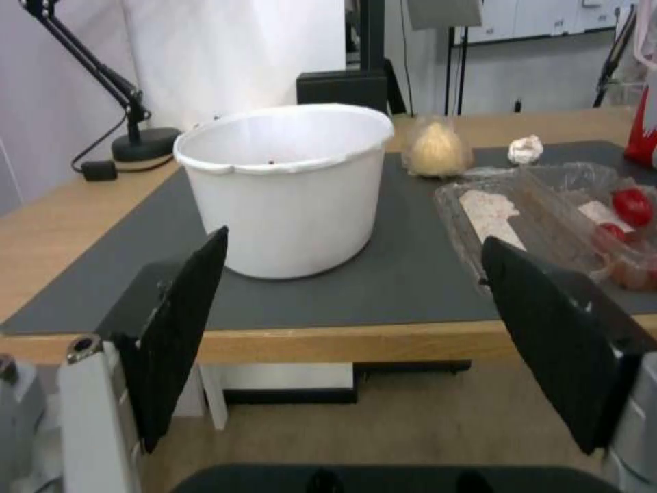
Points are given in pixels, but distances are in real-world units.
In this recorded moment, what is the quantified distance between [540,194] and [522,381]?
1.06m

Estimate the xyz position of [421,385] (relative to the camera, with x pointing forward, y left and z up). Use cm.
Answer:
(123.5, -34.9, -38.3)

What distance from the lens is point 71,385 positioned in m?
0.07

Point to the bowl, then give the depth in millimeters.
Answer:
(288, 185), 265 millimeters

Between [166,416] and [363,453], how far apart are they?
3.570 ft

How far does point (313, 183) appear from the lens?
26.9 centimetres

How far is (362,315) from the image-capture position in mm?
274

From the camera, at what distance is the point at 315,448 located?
1.08m

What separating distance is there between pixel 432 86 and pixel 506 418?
2.60 m

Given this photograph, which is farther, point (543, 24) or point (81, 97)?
point (543, 24)

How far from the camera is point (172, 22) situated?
0.85 metres

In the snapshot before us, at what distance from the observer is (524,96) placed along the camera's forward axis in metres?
3.29

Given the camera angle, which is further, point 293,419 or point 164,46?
point 293,419

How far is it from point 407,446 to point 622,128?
844 mm

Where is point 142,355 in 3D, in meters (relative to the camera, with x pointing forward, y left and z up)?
(0.074, 0.041, -0.018)

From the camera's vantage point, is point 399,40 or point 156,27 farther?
point 399,40

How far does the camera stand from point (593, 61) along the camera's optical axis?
3176mm

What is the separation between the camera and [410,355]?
0.869 ft
